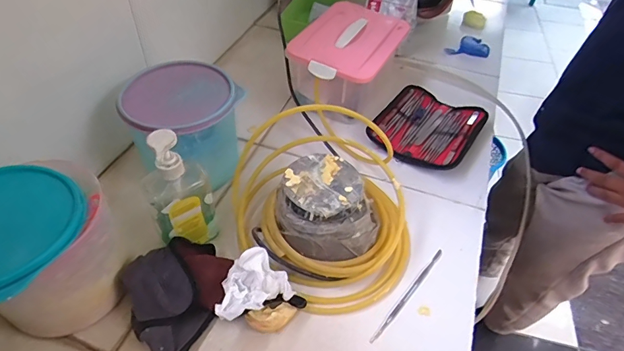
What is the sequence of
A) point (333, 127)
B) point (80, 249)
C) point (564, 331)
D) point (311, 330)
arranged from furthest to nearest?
point (564, 331), point (333, 127), point (311, 330), point (80, 249)

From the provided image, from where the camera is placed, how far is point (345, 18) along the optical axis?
791mm

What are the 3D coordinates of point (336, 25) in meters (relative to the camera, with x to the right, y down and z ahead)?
(0.046, -0.280, 0.767)

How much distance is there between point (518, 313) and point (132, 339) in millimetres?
1015

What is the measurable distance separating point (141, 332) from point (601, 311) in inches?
60.41

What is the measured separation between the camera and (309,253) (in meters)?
0.558

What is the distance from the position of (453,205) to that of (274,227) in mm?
295

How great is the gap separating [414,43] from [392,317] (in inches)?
26.06

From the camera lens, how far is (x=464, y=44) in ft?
3.182

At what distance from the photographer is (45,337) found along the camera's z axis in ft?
1.651

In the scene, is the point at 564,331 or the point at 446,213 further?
the point at 564,331

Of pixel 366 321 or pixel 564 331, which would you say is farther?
pixel 564 331

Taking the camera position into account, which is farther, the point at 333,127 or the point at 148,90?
the point at 333,127

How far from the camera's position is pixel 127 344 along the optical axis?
504mm

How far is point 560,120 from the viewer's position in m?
0.740

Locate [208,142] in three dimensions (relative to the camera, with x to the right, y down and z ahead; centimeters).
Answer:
(-15.9, -5.1, 63.5)

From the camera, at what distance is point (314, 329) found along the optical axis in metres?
0.525

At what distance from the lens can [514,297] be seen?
1.102 meters

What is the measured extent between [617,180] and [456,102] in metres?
0.335

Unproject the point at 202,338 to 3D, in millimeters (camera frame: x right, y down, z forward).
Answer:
(-135, 199, 513)

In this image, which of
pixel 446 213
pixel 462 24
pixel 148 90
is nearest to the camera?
pixel 148 90

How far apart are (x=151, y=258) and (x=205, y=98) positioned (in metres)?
0.231

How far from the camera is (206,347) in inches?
19.97
